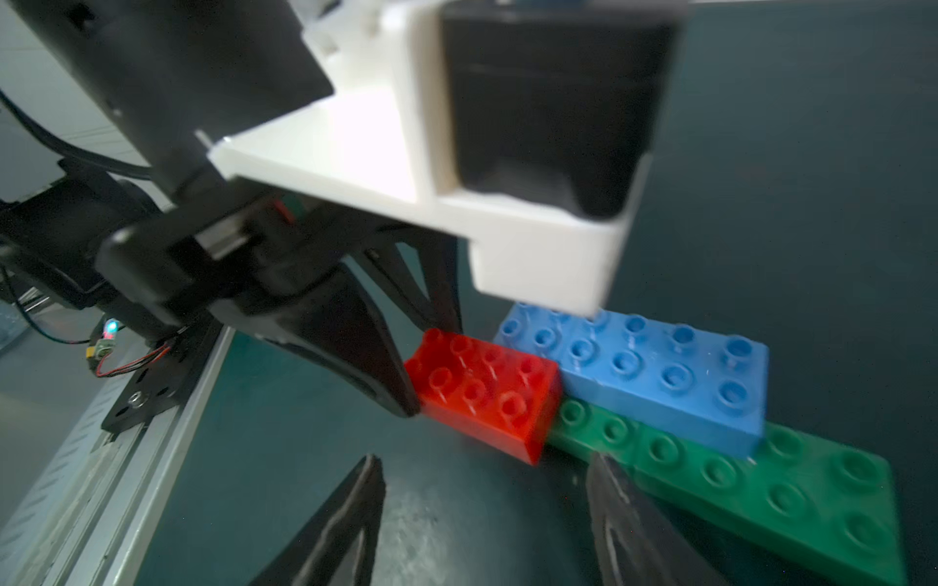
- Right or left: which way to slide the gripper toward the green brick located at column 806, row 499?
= right
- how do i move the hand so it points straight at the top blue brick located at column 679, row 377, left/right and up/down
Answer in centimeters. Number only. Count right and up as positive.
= [6.9, 0.9]
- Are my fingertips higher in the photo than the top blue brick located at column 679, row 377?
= no
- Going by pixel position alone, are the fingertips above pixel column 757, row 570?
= yes
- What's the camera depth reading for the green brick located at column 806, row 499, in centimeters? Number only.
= 10.0
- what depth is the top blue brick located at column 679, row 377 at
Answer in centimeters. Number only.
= 11.8
